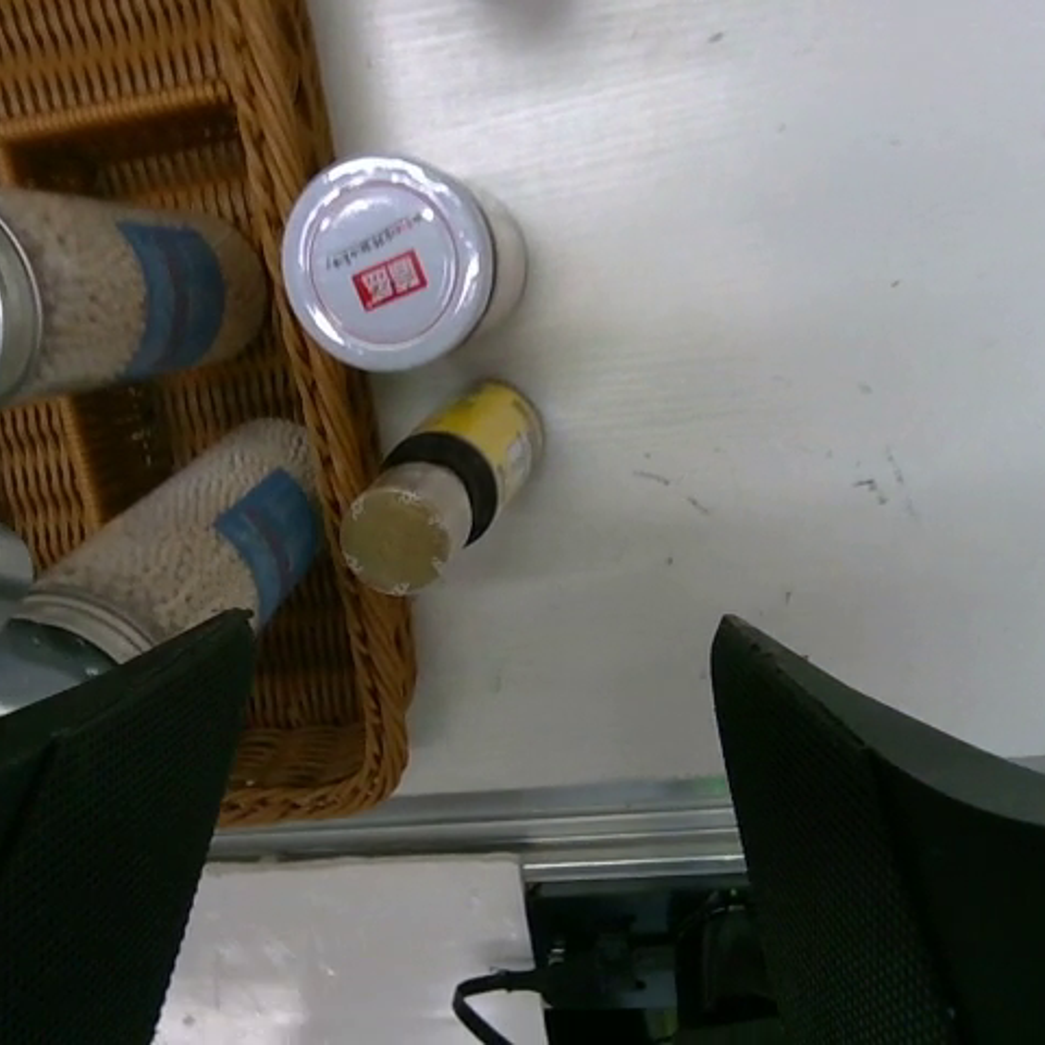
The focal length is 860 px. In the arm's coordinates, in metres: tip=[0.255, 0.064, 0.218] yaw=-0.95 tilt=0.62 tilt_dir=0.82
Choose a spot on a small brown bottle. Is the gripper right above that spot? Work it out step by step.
Small brown bottle: at (438, 490)
Going straight down, the gripper lands at: (574, 436)
Offset right in the image ≈ -0.024 m
Offset up in the image ≈ 0.007 m (as if seen from straight overhead; perspective puts the point's pixel below the landing spot)
Image right, in the arm's axes = (cos(yaw), sin(yaw)) = (cos(-0.95), sin(-0.95)) = (0.582, -0.813)
Image up, in the arm's axes = (-sin(yaw), cos(yaw)) = (0.813, 0.582)
Move = offset right × image right + offset up × image up = -0.024 × (0.582, -0.813) + 0.007 × (0.813, 0.582) = (-0.008, 0.024) m
New position = tip + move = (0.255, 0.064) + (-0.008, 0.024) = (0.247, 0.088) m
Length of the move = √((-0.008)² + 0.024²) = 0.025 m
Lined up (within 0.02 m)? 0.025 ≥ 0.02, so no
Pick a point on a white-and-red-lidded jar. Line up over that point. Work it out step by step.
White-and-red-lidded jar: at (390, 262)
Going straight down, the gripper lands at: (574, 436)
Offset right in the image ≈ -0.047 m
Offset up in the image ≈ 0.065 m
Image right, in the arm's axes = (cos(yaw), sin(yaw)) = (cos(-0.95), sin(-0.95)) = (0.582, -0.813)
Image up, in the arm's axes = (-sin(yaw), cos(yaw)) = (0.813, 0.582)
Move = offset right × image right + offset up × image up = -0.047 × (0.582, -0.813) + 0.065 × (0.813, 0.582) = (0.025, 0.076) m
New position = tip + move = (0.255, 0.064) + (0.025, 0.076) = (0.280, 0.140) m
Length of the move = √(0.025² + 0.076²) = 0.080 m
Lined up before moving (within 0.02 m)? 0.080 ≥ 0.02, so no
